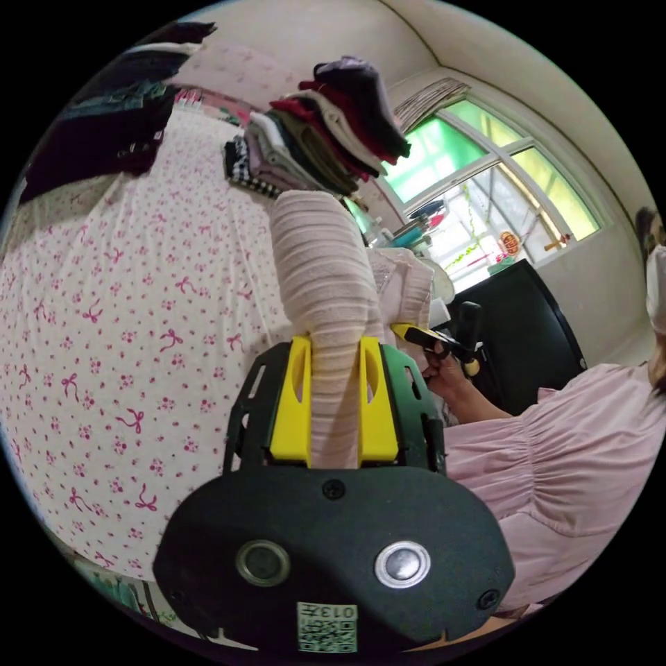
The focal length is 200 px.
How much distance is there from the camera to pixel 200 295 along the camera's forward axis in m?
0.241

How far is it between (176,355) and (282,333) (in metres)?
0.166

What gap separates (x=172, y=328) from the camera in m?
0.198

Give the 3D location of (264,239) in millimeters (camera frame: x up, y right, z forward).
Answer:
(215, -155, 382)

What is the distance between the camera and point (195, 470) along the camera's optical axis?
0.156m

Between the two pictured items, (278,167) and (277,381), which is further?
(278,167)

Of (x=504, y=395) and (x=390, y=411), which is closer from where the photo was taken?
(x=390, y=411)

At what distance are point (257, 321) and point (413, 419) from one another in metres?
0.275

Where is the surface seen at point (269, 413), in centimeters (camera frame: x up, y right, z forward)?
(-3.0, -2.6, 7.2)

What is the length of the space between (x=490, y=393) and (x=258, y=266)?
1.109 metres

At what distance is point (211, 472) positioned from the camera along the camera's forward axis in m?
0.167

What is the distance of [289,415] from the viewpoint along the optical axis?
0.073 meters

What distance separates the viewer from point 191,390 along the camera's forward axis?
193 millimetres

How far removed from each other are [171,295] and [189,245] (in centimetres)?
10.0

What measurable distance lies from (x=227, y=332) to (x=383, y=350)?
23.5 centimetres

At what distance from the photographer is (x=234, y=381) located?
0.239 m

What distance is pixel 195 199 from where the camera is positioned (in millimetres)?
272

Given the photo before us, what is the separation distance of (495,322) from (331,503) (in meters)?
1.160

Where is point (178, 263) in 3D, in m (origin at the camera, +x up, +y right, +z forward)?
(0.110, -0.236, 0.225)

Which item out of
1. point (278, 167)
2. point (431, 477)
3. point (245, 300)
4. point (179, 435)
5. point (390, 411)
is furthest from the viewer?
point (278, 167)

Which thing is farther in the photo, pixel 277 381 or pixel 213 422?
pixel 213 422

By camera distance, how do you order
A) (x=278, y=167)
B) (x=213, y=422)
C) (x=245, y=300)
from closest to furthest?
(x=213, y=422) < (x=245, y=300) < (x=278, y=167)

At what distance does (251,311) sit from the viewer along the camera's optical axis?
0.293 meters
